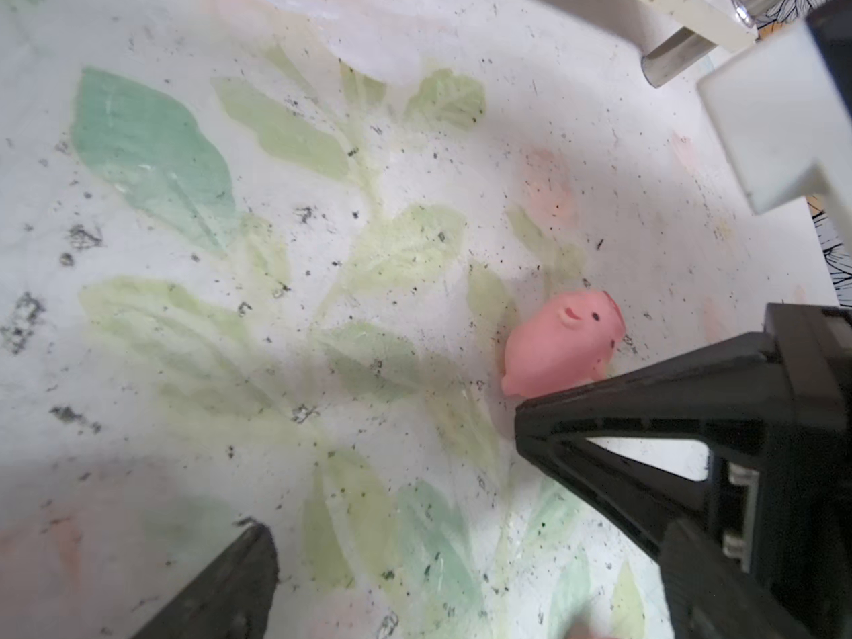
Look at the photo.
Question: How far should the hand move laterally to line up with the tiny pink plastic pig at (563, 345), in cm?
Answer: Right by 3.3 cm.

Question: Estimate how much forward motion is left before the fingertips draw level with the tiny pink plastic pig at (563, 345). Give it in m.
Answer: Around 0.073 m.

